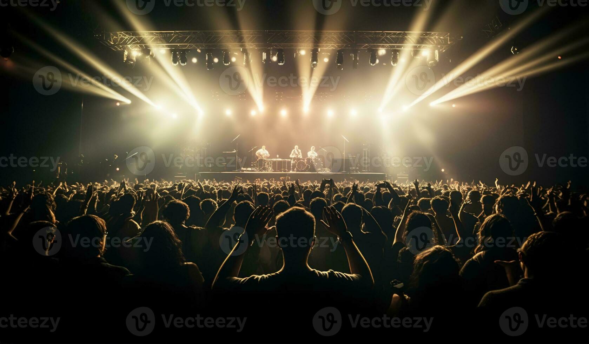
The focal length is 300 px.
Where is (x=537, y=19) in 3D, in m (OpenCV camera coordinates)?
(7.60, -4.76, 9.22)

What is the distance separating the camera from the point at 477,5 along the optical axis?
9344 mm

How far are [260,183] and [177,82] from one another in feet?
25.4

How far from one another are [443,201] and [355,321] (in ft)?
7.43

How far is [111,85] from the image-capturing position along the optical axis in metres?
13.8

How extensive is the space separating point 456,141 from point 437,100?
235cm

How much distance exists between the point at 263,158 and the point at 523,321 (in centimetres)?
1739

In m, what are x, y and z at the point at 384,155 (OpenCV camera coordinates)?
(5.64, -1.02, 18.48)

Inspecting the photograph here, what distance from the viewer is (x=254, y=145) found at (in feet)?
72.8

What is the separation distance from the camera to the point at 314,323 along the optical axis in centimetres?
161

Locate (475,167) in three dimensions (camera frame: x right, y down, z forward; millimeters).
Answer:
(8041, -195, 13148)

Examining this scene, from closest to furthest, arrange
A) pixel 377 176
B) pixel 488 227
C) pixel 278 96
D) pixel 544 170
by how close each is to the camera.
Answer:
pixel 488 227, pixel 544 170, pixel 377 176, pixel 278 96

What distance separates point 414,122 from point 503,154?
22.0 feet

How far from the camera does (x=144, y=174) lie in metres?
16.1

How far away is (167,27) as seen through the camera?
1069cm

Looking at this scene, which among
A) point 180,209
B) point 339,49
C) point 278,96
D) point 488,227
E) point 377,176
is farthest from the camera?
point 278,96

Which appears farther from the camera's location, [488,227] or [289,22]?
[289,22]

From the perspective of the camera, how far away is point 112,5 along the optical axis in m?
9.52

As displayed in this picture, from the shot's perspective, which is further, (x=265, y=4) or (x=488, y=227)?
(x=265, y=4)

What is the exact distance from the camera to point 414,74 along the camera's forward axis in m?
14.8

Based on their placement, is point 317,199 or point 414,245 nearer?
point 414,245

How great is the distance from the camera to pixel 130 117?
1558 centimetres

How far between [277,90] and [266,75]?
173cm
